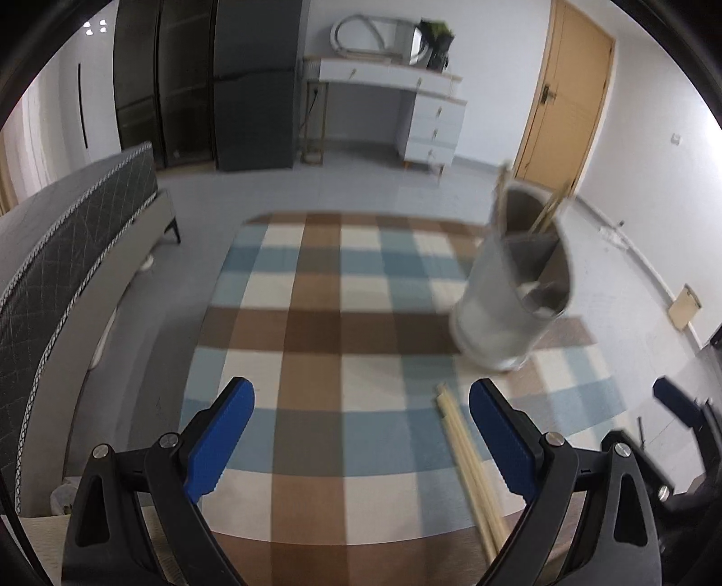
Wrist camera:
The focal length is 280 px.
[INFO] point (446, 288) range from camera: 15.0 in.
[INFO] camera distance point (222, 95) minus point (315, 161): -22.0 in.
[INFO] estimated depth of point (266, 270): 14.4 in.
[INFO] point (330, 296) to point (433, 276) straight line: 6.1 in.
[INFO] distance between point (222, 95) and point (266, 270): 57.5 in.
